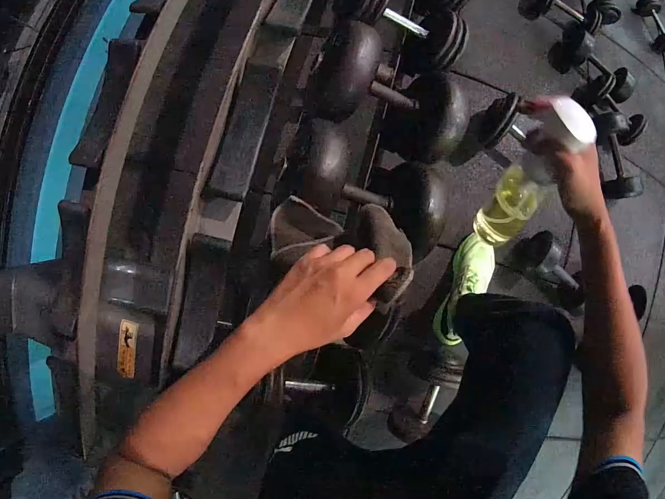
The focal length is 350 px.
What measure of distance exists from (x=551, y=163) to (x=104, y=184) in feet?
1.59

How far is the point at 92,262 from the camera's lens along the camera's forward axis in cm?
32.3

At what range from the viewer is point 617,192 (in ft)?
2.58

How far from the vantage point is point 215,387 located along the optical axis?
0.981 feet

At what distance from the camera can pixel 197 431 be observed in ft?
0.97

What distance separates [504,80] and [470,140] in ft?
0.95

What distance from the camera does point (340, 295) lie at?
324 millimetres

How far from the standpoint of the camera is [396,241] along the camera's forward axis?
415 millimetres

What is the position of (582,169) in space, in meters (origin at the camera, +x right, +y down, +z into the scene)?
(0.252, -0.083, 0.275)

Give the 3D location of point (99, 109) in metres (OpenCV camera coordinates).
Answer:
(-0.271, -0.168, 0.312)

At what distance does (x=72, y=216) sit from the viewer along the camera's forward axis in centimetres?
30.3

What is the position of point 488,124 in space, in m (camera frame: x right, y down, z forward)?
(0.434, -0.349, 0.845)

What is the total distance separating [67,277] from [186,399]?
7.99 inches

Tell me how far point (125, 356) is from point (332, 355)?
0.46 m

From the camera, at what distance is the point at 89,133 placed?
310mm

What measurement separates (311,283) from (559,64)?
1.12m

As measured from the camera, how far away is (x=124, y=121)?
12.02 inches

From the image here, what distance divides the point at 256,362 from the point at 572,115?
0.40m
